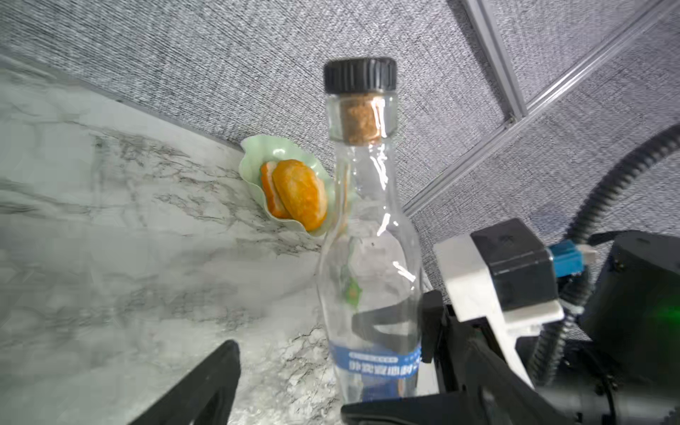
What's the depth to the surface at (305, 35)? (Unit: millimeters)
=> Roughly 403 millimeters.
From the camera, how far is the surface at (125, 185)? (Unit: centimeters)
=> Roughly 29.7 centimeters.
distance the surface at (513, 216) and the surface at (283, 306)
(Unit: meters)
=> Roughly 0.646 meters.
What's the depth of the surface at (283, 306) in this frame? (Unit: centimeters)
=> Roughly 35.6 centimeters.
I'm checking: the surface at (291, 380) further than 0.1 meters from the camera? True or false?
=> True.
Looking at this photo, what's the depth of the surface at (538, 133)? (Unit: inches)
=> Roughly 26.1 inches.
